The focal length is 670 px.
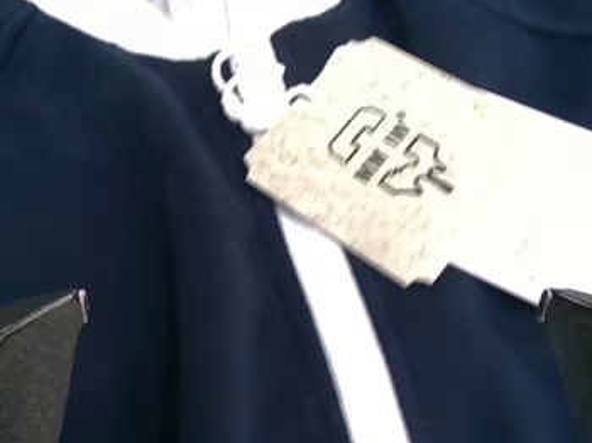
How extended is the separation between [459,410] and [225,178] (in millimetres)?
85

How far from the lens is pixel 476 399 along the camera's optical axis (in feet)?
0.519

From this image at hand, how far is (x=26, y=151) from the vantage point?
0.181 m

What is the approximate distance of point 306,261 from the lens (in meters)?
0.174

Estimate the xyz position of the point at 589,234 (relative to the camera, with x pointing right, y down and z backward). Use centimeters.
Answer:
(8.0, 0.4, -18.5)

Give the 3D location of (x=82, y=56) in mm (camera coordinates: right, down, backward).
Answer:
(-65, -50, -201)

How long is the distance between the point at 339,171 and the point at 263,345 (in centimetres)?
5.7

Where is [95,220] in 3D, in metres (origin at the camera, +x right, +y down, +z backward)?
(-0.052, 0.000, -0.171)

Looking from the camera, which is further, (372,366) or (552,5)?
(552,5)

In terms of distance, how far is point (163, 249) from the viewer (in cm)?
16.8

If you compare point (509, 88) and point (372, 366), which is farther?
point (509, 88)

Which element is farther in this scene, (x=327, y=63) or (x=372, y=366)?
(x=327, y=63)

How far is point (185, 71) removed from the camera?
0.206 metres

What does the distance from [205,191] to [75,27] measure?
0.251 ft

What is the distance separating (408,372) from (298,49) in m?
0.110

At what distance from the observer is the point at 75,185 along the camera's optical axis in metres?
0.177

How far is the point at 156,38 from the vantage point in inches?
8.35

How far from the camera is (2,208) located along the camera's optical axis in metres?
0.170

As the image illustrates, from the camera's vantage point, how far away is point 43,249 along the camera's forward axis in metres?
0.164

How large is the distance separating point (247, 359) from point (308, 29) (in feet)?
0.388

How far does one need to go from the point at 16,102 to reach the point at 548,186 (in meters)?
0.153
